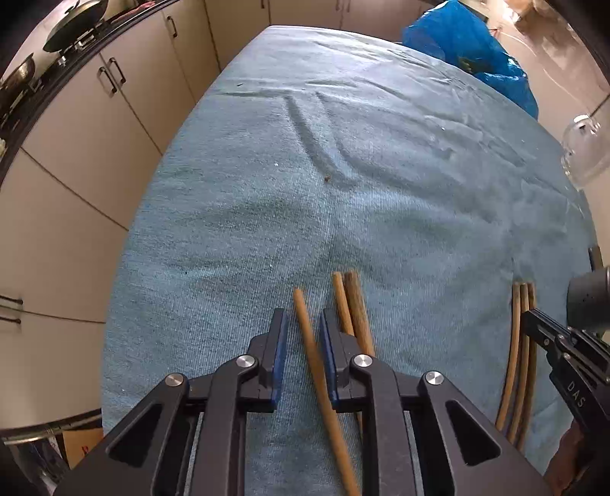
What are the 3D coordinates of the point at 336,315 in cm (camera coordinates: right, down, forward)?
(1.9, 3.3, 12.7)

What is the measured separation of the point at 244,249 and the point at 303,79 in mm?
185

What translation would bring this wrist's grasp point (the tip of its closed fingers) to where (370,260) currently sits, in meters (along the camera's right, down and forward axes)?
(0.041, -0.032, 0.007)

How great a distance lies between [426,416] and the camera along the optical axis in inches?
2.08

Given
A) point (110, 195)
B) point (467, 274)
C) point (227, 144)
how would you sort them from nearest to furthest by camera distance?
1. point (467, 274)
2. point (227, 144)
3. point (110, 195)

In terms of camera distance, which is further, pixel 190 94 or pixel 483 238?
pixel 190 94

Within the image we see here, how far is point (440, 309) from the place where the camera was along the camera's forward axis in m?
0.13

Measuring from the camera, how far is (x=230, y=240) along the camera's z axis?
13.7 centimetres

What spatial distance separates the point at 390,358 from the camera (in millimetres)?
121

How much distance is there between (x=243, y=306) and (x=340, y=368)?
0.07 m

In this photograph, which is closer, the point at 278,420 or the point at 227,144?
the point at 278,420

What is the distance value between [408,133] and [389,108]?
0.115ft

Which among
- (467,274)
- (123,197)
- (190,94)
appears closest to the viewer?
(467,274)

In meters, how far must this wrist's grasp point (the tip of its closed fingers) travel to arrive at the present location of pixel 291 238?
0.05

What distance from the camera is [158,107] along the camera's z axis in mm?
722

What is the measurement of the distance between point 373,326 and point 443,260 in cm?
6.8

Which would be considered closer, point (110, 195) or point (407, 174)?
point (407, 174)

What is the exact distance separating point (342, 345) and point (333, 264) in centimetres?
5.7

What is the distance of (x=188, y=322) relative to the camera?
12.2 cm

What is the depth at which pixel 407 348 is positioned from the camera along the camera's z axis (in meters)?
0.12

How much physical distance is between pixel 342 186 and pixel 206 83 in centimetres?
142.3

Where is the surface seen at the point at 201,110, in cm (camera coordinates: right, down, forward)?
(-9.2, -13.2, 17.0)

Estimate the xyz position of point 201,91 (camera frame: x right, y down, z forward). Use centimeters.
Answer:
(-58.1, -93.6, 100.1)

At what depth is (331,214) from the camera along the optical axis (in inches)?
5.69

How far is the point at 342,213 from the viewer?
145 millimetres

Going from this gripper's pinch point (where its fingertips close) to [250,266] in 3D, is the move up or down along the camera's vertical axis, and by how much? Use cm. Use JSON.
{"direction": "up", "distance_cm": 2.8}

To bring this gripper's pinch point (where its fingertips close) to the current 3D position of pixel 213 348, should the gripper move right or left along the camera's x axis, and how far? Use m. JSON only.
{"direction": "left", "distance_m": 0.050}
